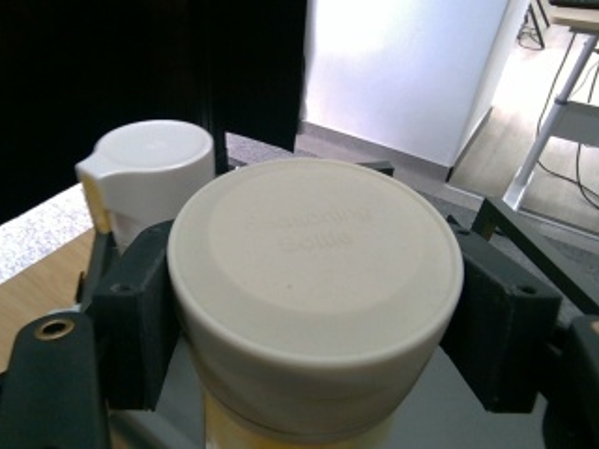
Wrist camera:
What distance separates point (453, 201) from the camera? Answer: Depth: 1.86 m.
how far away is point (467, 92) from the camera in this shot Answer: It's about 1.75 m away.
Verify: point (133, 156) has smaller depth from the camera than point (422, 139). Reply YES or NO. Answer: YES
